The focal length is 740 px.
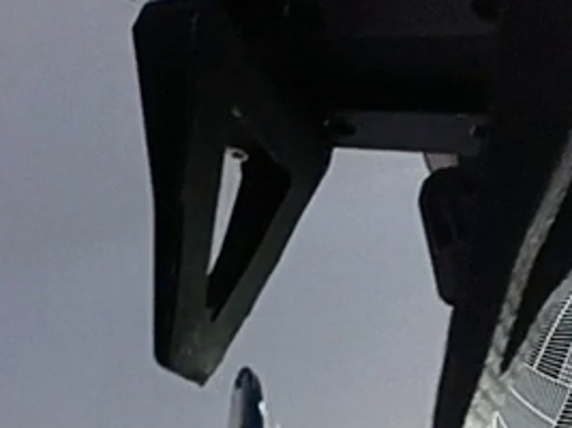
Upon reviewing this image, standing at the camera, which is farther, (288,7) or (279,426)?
(279,426)

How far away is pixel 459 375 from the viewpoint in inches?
4.52

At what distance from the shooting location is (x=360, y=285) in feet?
2.750

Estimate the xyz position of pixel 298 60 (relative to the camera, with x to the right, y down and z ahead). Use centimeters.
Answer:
(0.3, -3.7, 17.5)

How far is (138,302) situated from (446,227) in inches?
19.91

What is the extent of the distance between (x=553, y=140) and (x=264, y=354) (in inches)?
25.36

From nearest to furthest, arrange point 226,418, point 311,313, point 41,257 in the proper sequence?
1. point 41,257
2. point 226,418
3. point 311,313

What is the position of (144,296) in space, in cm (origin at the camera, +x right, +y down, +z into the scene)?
(-13.4, 7.8, 69.1)

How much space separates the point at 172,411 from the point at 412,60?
0.559 meters

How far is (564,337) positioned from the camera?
5.018ft

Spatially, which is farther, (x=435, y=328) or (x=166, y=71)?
(x=435, y=328)

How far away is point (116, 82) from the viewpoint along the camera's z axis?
0.762m

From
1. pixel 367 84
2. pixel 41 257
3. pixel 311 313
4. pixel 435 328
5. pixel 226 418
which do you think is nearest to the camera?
pixel 367 84

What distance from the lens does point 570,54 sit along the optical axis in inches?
4.30

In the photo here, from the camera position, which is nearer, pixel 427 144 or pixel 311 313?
pixel 427 144

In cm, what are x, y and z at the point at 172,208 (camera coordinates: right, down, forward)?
(-2.2, -0.1, 14.3)

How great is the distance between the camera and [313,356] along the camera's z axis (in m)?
0.767

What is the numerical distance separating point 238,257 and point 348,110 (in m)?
0.046

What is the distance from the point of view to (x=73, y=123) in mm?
714

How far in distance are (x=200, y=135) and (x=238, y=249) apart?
33mm

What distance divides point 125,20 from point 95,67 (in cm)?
8.0

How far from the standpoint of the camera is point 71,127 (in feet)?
2.334

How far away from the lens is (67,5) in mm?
762
